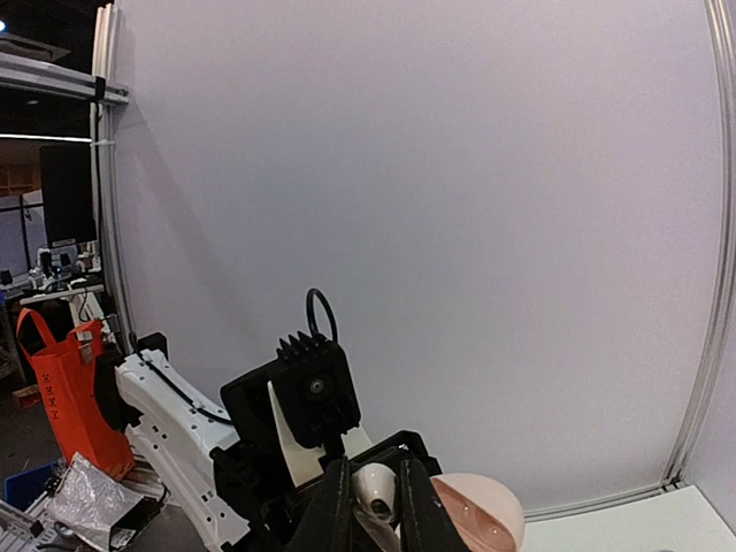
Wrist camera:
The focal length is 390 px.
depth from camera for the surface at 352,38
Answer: 46.4 centimeters
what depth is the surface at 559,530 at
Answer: 50.6 centimeters
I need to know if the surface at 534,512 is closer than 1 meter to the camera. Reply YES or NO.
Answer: YES
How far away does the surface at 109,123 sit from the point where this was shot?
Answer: 49.9 centimeters
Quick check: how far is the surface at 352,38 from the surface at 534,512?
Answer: 84.7 centimeters
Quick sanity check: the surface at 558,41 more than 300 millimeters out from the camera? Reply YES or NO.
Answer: YES
